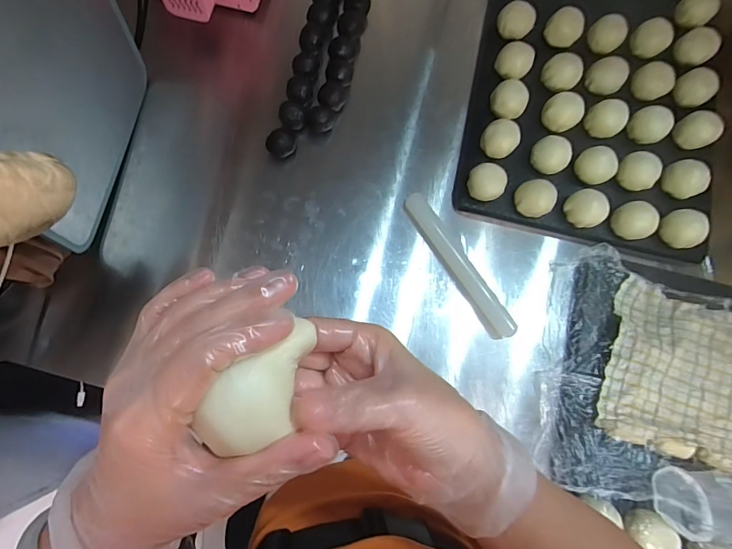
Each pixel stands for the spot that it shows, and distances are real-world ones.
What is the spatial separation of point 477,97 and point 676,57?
1.097 ft

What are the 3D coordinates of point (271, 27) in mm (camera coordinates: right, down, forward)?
(-154, -396, 651)

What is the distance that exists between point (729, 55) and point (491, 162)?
18.87 inches

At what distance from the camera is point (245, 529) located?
0.353 metres

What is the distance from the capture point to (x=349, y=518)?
33.7 centimetres

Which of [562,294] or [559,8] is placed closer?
[562,294]

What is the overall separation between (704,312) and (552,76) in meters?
0.383

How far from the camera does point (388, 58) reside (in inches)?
26.11

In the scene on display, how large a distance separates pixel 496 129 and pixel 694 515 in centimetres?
51.6

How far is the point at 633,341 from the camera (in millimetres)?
561

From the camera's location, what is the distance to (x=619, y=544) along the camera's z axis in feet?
0.931

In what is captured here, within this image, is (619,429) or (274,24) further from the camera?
(274,24)

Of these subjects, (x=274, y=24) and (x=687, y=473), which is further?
(x=274, y=24)

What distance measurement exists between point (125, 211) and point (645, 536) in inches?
30.76

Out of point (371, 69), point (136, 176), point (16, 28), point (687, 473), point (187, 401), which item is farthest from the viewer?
point (371, 69)

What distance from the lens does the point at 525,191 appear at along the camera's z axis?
1.959 ft

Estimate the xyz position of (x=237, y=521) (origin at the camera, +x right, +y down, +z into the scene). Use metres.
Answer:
(-0.117, 0.223, 0.362)

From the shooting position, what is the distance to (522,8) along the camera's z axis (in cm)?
65.1

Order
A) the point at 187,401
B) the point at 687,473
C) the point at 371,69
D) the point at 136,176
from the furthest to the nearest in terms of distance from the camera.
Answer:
the point at 371,69 → the point at 136,176 → the point at 687,473 → the point at 187,401

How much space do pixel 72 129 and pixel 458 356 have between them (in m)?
0.546

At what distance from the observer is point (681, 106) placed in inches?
27.28

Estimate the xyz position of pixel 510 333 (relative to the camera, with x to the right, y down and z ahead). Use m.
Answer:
(0.183, 0.077, 0.563)

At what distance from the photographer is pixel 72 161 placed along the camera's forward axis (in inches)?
17.79
